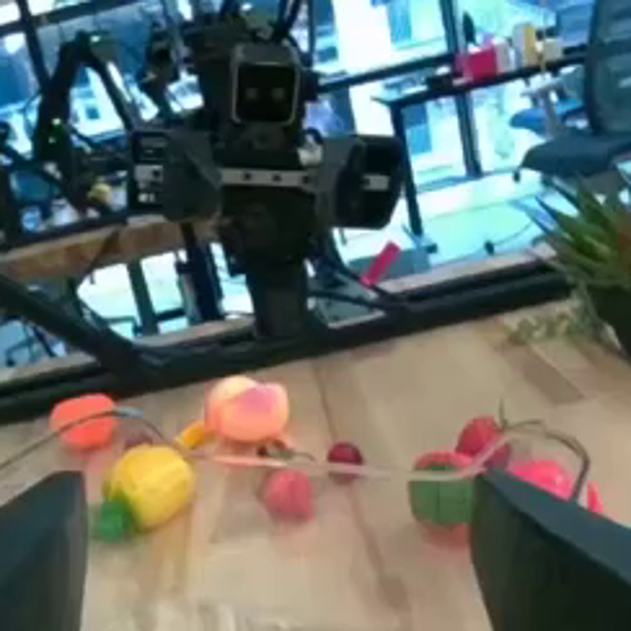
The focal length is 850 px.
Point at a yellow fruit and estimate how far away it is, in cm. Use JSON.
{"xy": [153, 479], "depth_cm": 50.8}
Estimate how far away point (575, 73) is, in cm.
422.9
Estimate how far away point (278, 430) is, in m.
0.590
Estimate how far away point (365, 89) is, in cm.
430.7
